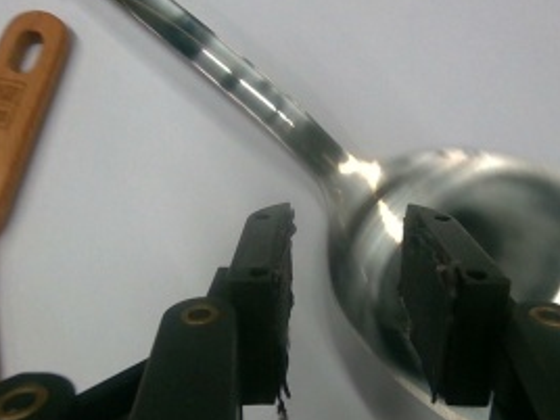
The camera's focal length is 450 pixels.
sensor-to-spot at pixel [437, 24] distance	0.217 metres
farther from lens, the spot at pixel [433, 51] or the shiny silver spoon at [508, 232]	The spot at pixel [433, 51]
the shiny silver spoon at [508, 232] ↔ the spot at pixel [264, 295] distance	0.132 metres
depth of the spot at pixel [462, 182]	0.178 metres
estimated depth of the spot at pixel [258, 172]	0.183 metres
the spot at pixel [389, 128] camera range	0.195 metres
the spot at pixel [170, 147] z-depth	0.184 metres
